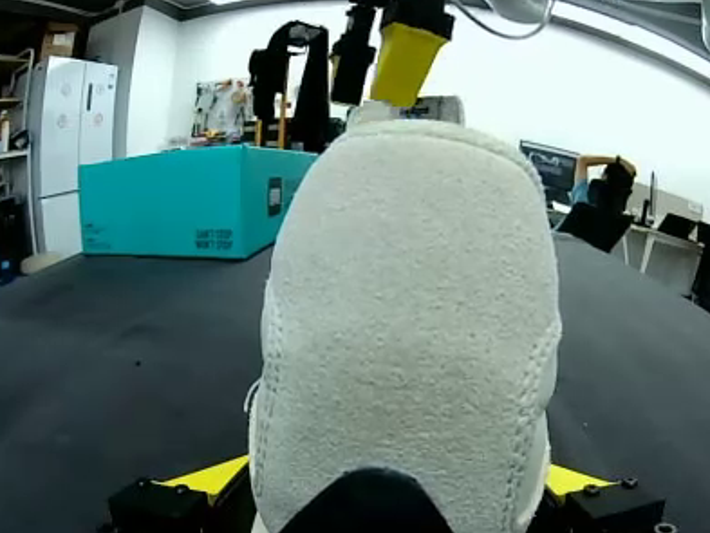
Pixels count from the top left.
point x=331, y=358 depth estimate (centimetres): 6.8
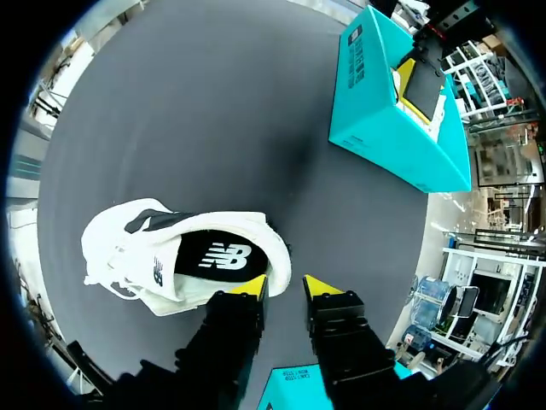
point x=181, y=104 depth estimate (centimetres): 20.1
